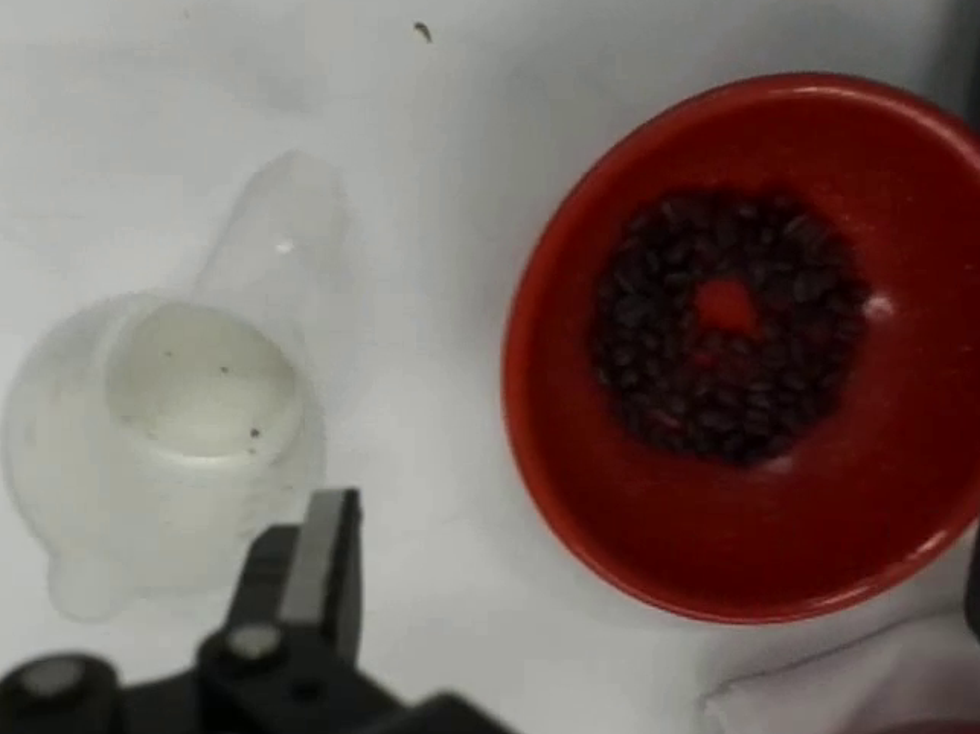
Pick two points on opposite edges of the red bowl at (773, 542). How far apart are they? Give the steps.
True span ≈ 15.9 cm
Edge pixels: (656, 604), (900, 91)
Span in the image = sqrt((900 - 656)^2 + (604 - 91)^2) = 568 px
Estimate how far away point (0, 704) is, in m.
0.104
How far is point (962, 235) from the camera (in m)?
0.329
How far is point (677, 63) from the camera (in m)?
0.355
